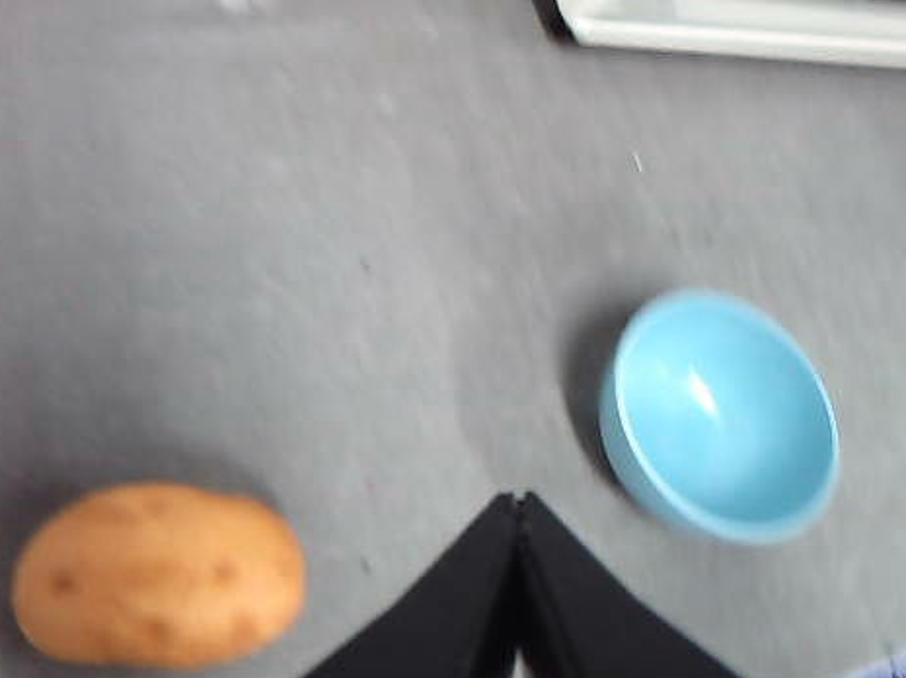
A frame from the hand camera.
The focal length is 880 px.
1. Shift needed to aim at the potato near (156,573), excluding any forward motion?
Lining the jaws up with the potato near (156,573) requires a translation of 11.6 cm to the left and 9.8 cm down.
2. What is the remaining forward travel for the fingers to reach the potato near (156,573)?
Ignoring sideways offset, the potato near (156,573) is ahead of the fingertips along the approach axis by 13.7 cm.
